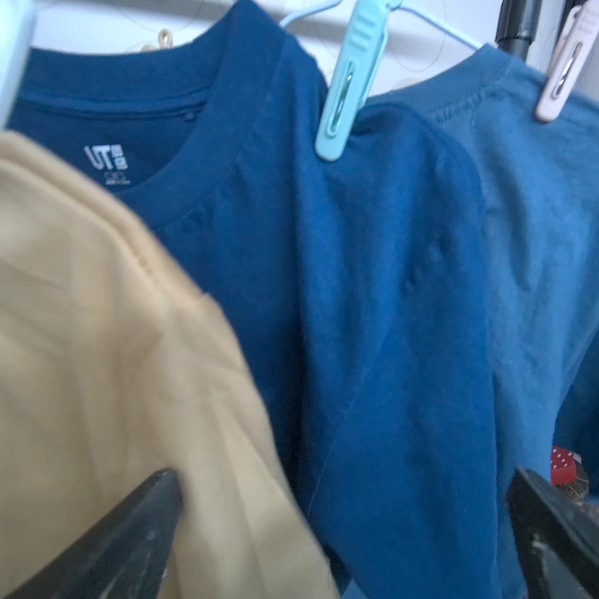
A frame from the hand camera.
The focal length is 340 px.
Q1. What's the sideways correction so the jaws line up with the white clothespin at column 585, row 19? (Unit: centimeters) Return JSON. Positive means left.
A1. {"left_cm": -13.0}

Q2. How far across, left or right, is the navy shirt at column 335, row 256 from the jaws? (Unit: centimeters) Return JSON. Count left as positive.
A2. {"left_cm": 0.4}

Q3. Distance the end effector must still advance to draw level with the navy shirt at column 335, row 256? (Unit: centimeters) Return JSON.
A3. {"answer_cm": 8.6}

